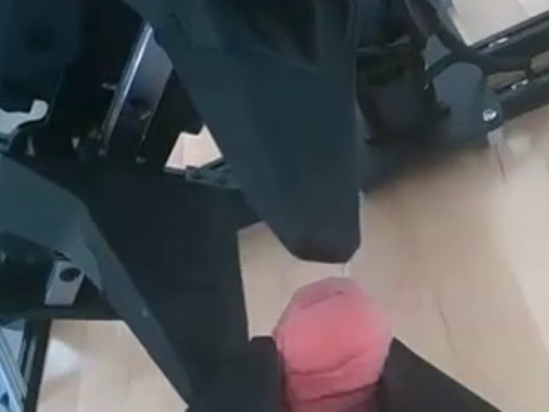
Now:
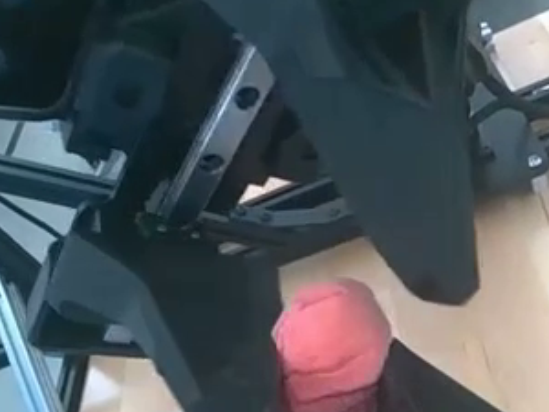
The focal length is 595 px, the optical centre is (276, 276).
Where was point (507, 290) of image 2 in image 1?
[463, 246]
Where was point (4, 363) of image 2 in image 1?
out of view
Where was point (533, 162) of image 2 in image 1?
[488, 116]
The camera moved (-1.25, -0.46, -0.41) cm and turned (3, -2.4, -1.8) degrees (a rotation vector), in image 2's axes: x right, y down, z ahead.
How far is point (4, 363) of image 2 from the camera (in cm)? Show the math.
Match in image 1: out of view, so can't triangulate
Depth by eye ≈ 58.6 cm
